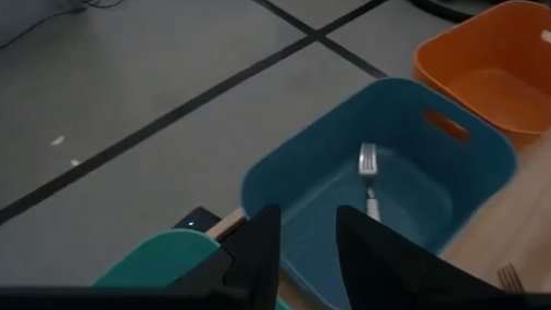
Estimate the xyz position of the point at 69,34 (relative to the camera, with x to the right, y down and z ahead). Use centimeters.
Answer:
(-125.8, -73.4, 216.3)

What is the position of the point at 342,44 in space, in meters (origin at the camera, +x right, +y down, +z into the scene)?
(0.404, -0.662, 2.109)

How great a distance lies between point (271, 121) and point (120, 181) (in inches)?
29.00

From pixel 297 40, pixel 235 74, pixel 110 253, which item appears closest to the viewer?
pixel 110 253

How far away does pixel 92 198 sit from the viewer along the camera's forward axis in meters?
1.466

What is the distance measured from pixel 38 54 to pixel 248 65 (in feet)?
3.979

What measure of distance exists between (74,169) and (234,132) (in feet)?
2.376

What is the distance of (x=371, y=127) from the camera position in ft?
1.583

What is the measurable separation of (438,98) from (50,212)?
5.018 feet

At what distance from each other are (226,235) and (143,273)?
4.96 inches

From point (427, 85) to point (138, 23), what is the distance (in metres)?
2.201

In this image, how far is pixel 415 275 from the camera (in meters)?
0.062

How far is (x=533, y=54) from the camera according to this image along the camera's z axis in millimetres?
572

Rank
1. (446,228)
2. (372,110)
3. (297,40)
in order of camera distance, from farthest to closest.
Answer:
(297,40), (372,110), (446,228)

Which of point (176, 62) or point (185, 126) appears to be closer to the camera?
point (185, 126)

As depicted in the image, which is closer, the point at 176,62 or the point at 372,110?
the point at 372,110

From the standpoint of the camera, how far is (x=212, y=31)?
7.146ft

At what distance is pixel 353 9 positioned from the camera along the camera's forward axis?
2.341 m

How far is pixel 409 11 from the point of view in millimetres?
2333

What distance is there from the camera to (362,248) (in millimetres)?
80

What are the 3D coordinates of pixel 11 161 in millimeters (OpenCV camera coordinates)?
(-1186, 30, 1584)

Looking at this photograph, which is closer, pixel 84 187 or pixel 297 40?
pixel 84 187

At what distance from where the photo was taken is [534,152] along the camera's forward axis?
51.2cm
